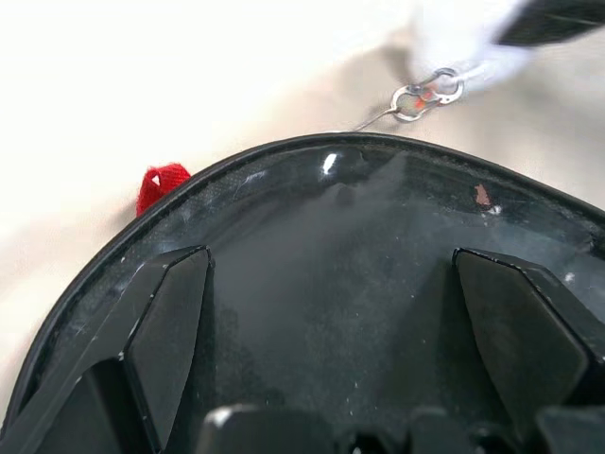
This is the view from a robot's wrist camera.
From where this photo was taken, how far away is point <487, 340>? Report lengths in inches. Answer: 3.3 inches.
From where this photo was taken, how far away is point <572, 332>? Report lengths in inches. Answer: 2.4 inches.
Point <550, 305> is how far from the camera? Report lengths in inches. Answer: 2.6 inches.
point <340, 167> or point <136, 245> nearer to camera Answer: Point <136, 245>.
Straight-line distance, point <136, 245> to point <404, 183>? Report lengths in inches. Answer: 3.2 inches.
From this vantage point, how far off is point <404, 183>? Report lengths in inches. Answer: 4.7 inches.
